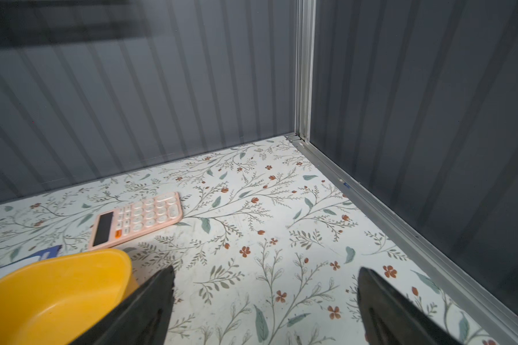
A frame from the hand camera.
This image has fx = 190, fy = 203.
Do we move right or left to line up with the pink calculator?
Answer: Left.
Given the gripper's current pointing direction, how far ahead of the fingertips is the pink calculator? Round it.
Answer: 20 cm.
